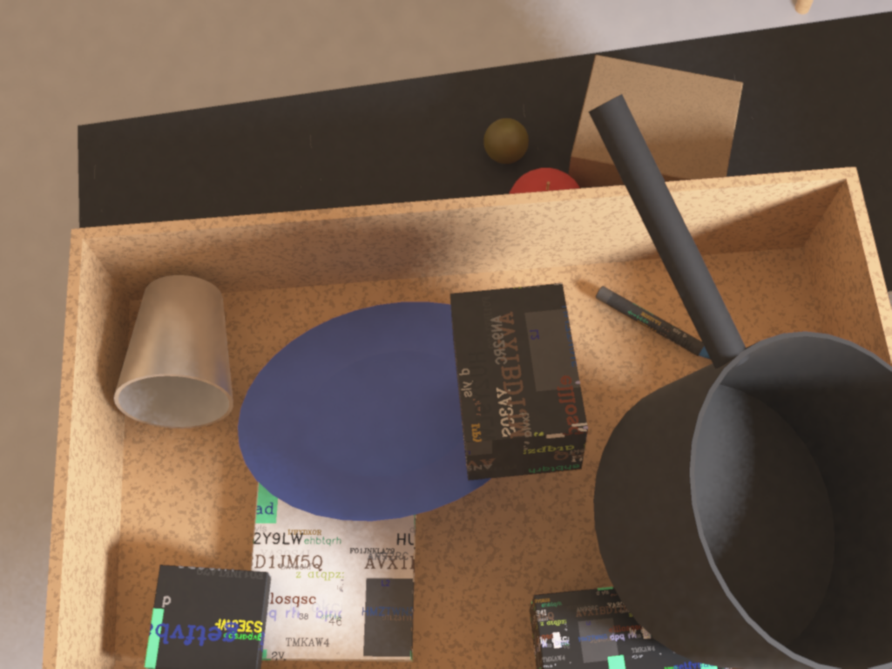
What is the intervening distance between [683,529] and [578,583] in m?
0.238

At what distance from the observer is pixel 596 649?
28.26 inches

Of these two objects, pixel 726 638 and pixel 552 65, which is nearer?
pixel 726 638

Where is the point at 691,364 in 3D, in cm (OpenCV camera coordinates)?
(20.3, 2.5, 87.7)

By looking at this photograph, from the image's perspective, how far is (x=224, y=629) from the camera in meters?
0.764

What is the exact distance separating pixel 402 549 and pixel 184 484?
18.7 cm

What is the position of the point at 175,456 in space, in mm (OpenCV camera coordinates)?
(-220, 99, 862)

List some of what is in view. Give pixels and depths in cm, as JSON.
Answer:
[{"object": "box", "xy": [517, 381], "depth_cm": 71.2}, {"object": "pot", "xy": [753, 475], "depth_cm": 73.9}]

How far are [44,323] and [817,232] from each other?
1.447 meters

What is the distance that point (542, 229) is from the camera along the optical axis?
0.847 meters

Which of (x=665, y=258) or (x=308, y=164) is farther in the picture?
(x=308, y=164)

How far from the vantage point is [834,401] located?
2.343ft

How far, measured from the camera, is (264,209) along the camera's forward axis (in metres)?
0.947

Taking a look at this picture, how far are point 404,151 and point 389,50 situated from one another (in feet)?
3.925

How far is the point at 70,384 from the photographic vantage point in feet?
2.501

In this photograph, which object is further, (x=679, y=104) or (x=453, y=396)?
(x=679, y=104)

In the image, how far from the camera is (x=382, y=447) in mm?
795

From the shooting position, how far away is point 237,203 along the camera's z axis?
37.42 inches
